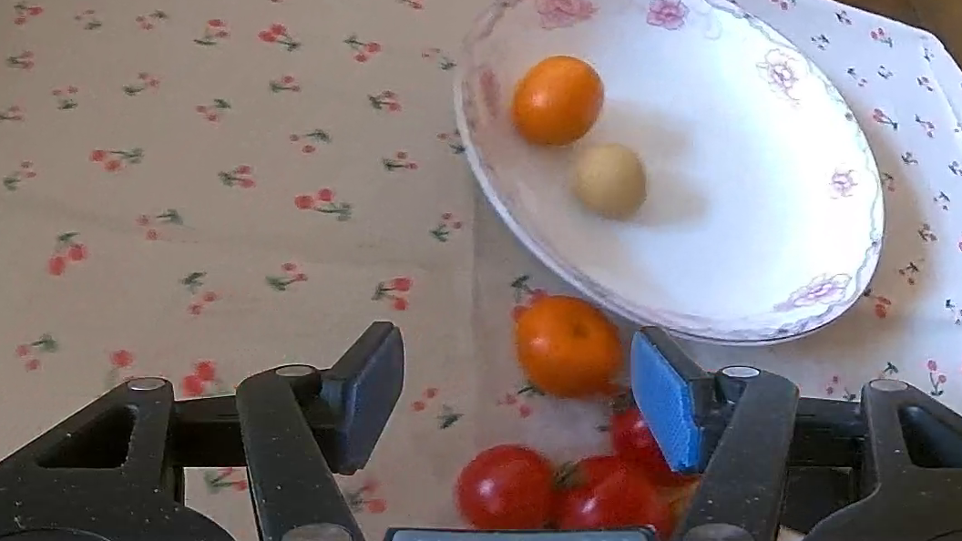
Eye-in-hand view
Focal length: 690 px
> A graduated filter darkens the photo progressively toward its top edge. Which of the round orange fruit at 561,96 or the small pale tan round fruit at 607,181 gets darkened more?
The round orange fruit.
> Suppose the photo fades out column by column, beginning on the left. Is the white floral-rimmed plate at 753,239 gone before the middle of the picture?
No.
